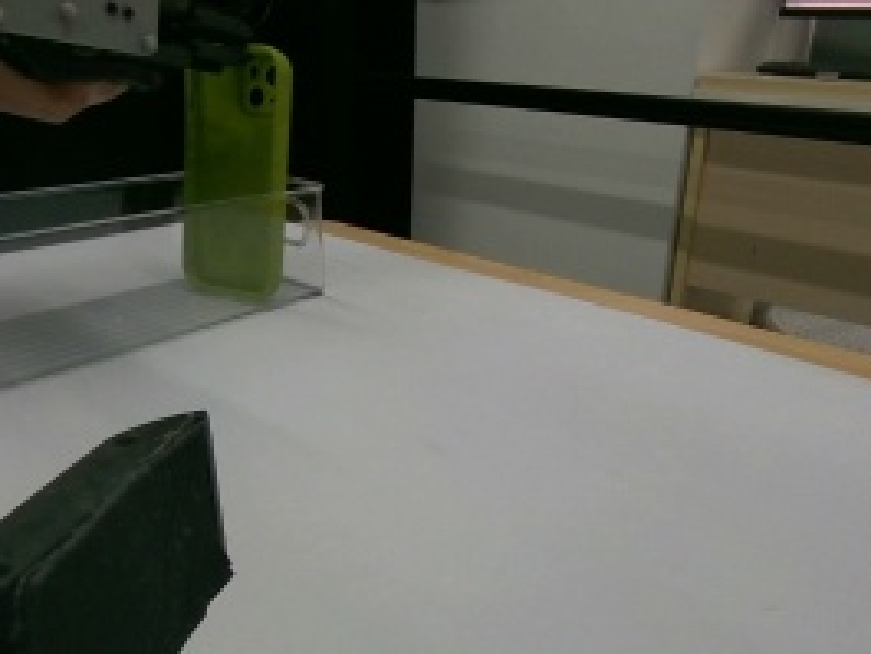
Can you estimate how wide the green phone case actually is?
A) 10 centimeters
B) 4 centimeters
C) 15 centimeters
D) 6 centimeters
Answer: D) 6 centimeters
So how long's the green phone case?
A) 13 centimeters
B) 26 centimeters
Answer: A) 13 centimeters
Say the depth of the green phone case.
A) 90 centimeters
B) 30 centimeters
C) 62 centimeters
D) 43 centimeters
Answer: D) 43 centimeters
